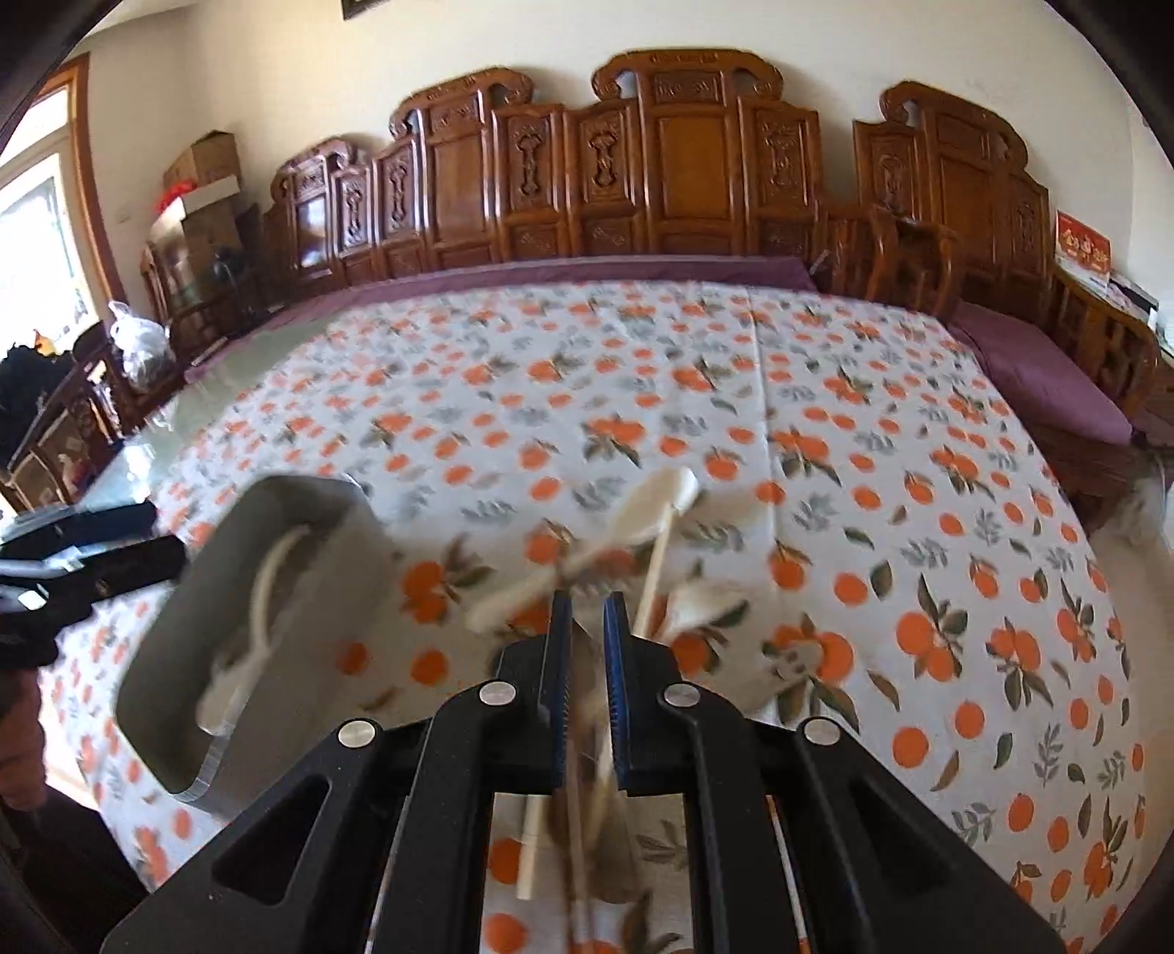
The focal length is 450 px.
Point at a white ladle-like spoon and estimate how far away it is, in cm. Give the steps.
Location: (674, 488)
Opposite edges: (480, 632), (694, 474)
Apparent size = √((694 − 480)² + (632 − 474)²) = 266 px
Physical size ≈ 15.1 cm
Depth = focal length × physical size ÷ apparent size = 450 × 15.1 ÷ 266 = 25.5 cm
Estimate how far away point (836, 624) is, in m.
0.198
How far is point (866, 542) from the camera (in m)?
0.230
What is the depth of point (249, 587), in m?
0.254
